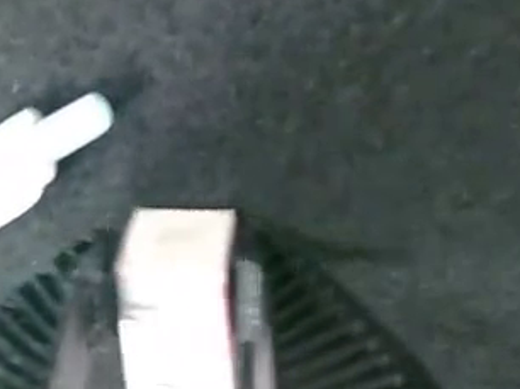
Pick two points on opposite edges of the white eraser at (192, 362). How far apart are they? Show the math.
Real span: about 1.9 cm
Endpoints: (123, 364), (233, 362)
Apparent span = sqrt((233 - 123)^2 + (364 - 362)^2) = 110 px
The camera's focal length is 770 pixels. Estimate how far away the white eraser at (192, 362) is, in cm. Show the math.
Distance = focal length * real span / apparent span = 770 * 1.9 / 110 = 13.3 cm
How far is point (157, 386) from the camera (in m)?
0.130
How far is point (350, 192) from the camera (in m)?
0.117
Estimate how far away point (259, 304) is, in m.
0.111
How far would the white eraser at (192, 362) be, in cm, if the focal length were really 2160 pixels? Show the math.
Distance = focal length * real span / apparent span = 2160 * 1.9 / 110 = 37.3 cm
